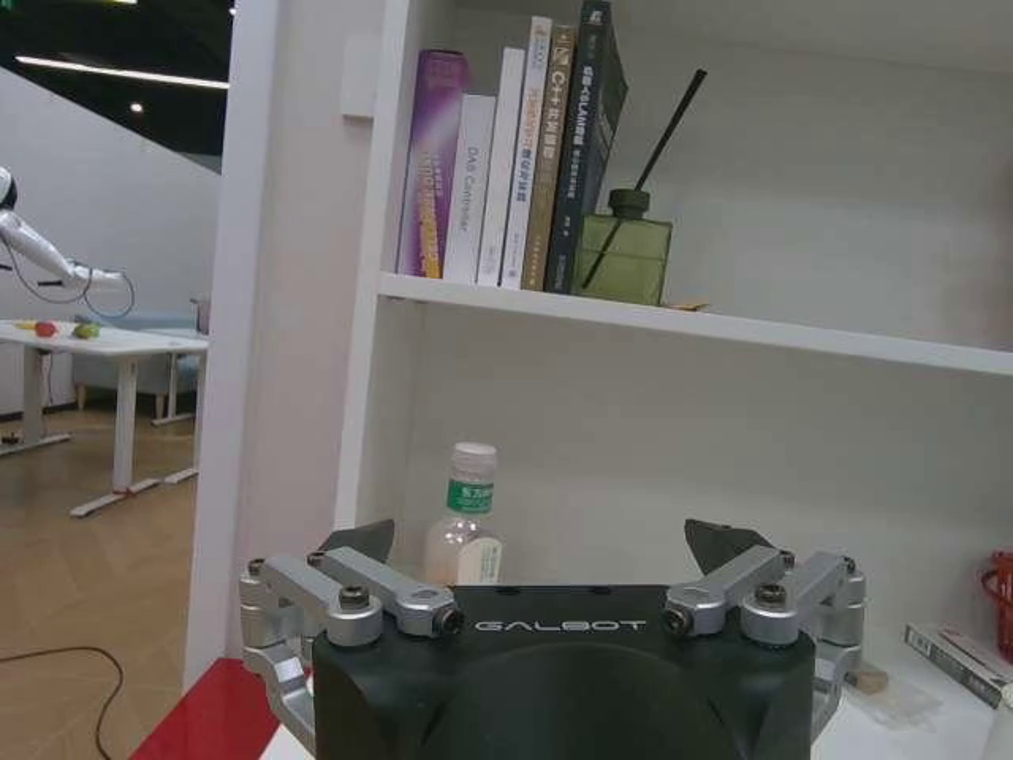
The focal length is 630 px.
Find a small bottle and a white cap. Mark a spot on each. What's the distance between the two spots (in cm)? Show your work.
Small bottle: at (462, 550), depth: about 54.3 cm
White cap: at (472, 458), depth: about 54.9 cm
Offset in the image plane: about 8.0 cm
Depth offset = 54.9 - 54.3 = 0.6 cm
Distance = sqrt(offset in the image plane^2 + depth offset^2) = sqrt(8.0^2 + 0.6^2) = 8.0 cm
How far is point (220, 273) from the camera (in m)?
0.758
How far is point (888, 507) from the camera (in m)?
0.770
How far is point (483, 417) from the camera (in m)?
0.771
